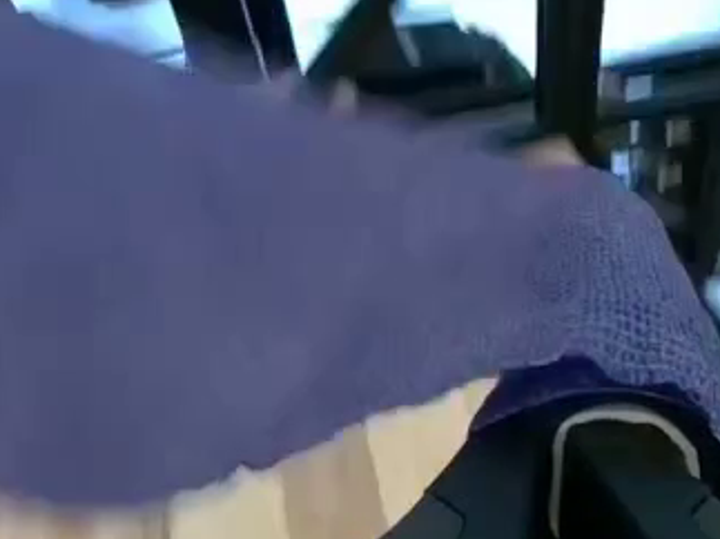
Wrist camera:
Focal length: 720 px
Camera distance of the spot at pixel (716, 208), in inches?

roughly 21.6 inches

What distance separates the spot at pixel (645, 150) from the camera, in inches?

roughly 20.6 inches

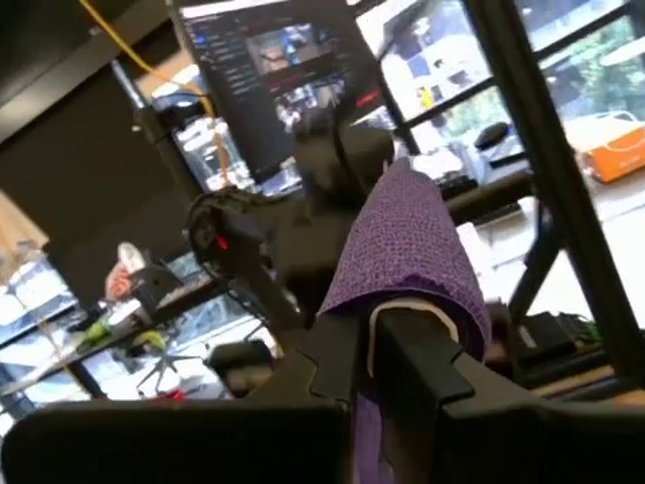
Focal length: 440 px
Camera distance of the spot at pixel (410, 425), in inches?

roughly 2.8 inches

What distance separates the spot at pixel (617, 289) from the camera, in inches?

roughly 18.3 inches

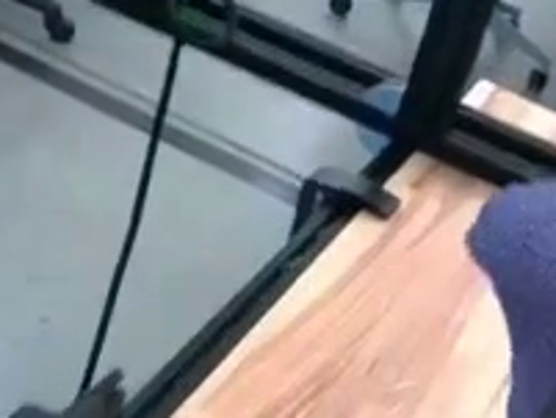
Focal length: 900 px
Camera distance of the spot at pixel (123, 186), in inches?

roughly 70.2 inches

What distance separates the spot at pixel (20, 31) from the camera, in inches?

roughly 85.8 inches

